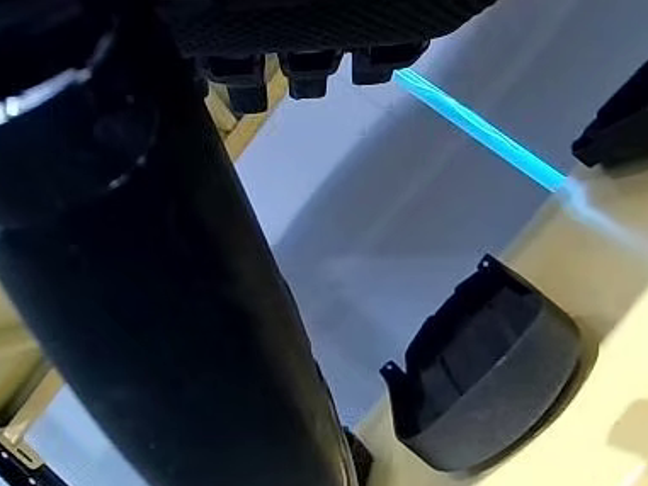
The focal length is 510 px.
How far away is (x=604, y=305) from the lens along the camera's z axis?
371 millimetres

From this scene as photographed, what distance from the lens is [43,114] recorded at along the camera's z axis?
46mm

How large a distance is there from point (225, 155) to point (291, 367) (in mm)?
33

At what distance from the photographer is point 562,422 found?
0.312 m

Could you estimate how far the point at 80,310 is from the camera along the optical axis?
0.190ft

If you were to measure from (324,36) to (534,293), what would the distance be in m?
0.319

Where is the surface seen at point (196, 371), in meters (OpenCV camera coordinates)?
(-0.017, 0.017, 0.068)

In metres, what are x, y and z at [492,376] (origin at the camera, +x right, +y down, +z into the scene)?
(0.099, 0.080, 0.326)

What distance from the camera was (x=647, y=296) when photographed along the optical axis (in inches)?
13.04

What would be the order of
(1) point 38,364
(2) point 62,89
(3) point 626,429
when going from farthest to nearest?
(1) point 38,364
(3) point 626,429
(2) point 62,89

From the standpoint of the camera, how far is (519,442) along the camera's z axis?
1.097 ft

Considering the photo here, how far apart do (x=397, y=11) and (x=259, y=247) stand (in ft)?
0.113

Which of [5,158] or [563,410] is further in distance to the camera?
[563,410]

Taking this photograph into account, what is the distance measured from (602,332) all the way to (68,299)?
1.166 ft

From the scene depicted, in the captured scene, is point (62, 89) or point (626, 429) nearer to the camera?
point (62, 89)

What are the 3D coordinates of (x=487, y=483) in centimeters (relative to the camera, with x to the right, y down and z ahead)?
(9.8, 14.7, 33.5)

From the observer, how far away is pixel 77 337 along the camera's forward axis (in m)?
0.060

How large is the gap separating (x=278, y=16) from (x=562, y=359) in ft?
1.035

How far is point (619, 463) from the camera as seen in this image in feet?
0.816

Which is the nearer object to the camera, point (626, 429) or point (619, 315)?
point (626, 429)

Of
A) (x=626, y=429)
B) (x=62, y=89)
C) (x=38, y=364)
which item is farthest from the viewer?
(x=38, y=364)

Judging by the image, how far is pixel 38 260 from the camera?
0.054m
